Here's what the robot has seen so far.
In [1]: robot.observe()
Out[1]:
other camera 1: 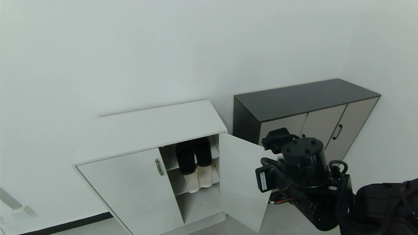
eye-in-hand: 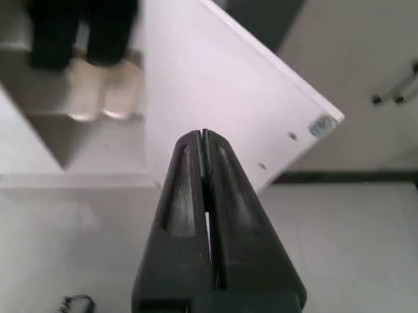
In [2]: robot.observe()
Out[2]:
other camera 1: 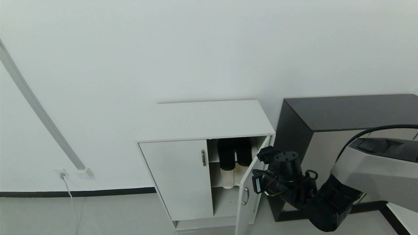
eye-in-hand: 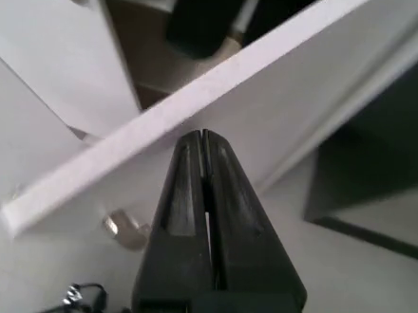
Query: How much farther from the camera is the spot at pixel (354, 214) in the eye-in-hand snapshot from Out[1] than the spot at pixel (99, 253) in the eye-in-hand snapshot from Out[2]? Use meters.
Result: 0.38 metres
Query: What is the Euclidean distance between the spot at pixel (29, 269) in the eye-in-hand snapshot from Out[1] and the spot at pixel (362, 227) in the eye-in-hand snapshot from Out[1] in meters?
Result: 1.22 metres
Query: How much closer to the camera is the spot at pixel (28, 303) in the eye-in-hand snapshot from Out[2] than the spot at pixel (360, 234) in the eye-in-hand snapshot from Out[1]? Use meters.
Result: 0.40 metres
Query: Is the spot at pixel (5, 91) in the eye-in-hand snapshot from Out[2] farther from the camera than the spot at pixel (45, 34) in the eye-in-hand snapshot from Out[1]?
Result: yes
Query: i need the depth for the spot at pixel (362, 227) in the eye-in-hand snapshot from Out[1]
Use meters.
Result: 1.27 metres
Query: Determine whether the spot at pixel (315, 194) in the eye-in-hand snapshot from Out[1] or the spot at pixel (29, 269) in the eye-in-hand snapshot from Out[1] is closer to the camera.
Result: the spot at pixel (29, 269) in the eye-in-hand snapshot from Out[1]
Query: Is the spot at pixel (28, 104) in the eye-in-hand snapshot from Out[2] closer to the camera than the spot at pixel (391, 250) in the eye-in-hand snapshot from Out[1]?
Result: yes
